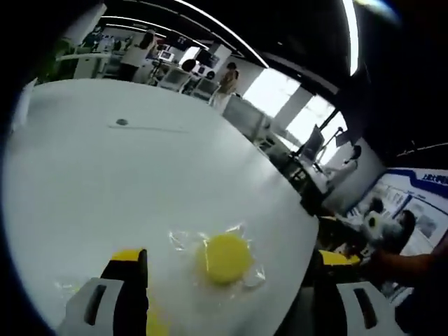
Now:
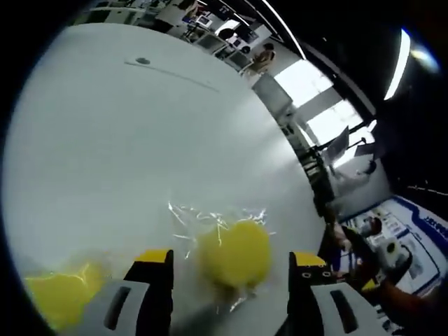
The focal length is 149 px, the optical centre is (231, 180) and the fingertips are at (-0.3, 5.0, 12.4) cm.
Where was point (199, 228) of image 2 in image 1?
[194, 245]
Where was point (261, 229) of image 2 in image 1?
[238, 237]
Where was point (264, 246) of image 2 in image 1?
[243, 249]
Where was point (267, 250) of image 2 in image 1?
[247, 253]
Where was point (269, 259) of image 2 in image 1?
[251, 259]
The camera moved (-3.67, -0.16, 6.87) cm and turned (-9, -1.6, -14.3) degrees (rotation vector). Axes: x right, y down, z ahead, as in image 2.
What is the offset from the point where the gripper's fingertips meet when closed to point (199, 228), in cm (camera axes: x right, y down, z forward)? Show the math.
Match in image 1: (194, 245)
Lens distortion: too large to triangulate
Depth ≈ 15.7 cm
Right of the camera ≈ -3.5 cm
Down from the camera ≈ 5.3 cm
Offset = (right, down, depth) - fingertips = (-3.5, 5.3, 15.7) - (-0.3, 5.0, 12.4) = (-3.2, 0.3, 3.3) cm
Between the fingers? no
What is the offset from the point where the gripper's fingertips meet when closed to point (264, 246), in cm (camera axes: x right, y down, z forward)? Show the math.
Match in image 1: (243, 249)
Lens distortion: too large to triangulate
Depth ≈ 14.9 cm
Right of the camera ≈ 3.6 cm
Down from the camera ≈ 7.1 cm
Offset = (right, down, depth) - fingertips = (3.6, 7.1, 14.9) - (-0.3, 5.0, 12.4) = (3.9, 2.1, 2.5) cm
Between the fingers? no
